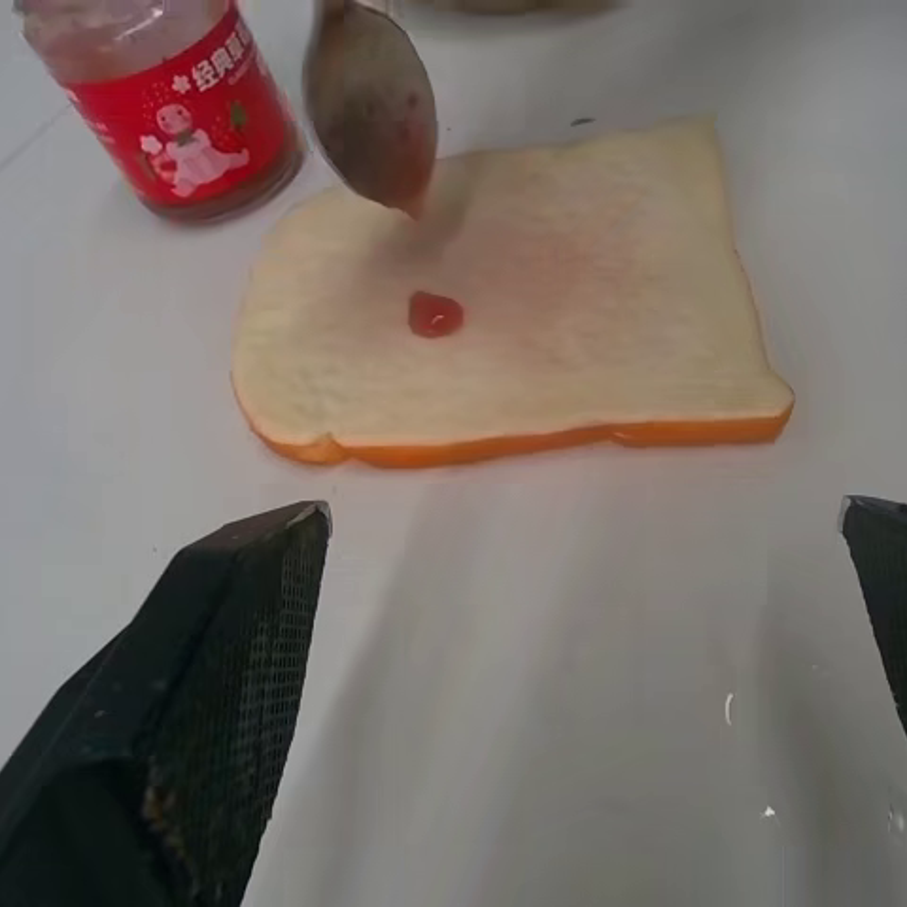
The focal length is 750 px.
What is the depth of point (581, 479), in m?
0.168
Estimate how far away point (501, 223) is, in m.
0.205
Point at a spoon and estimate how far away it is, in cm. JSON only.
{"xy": [367, 89], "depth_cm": 16.2}
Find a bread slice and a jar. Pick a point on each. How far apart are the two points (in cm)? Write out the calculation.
Bread slice: pixel (586, 256), depth ~ 19.2 cm
Jar: pixel (167, 76), depth ~ 20.7 cm
Offset across the image ~ 12.9 cm
Depth offset = 20.7 - 19.2 = 1.5 cm
Distance = sqrt(offset across the image**2 + depth offset**2) = sqrt(12.9**2 + 1.5**2) = 13.0 cm
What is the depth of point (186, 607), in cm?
6.9
